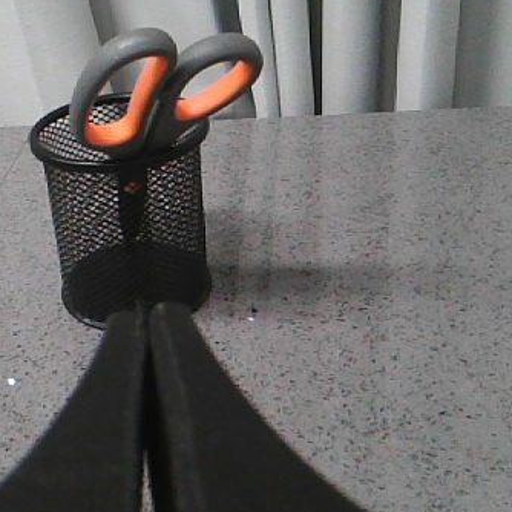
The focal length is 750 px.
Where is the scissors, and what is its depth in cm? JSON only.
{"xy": [160, 114], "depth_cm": 31.0}
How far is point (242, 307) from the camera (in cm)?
38.5
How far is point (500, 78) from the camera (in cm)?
61.6
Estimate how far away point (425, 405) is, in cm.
31.4
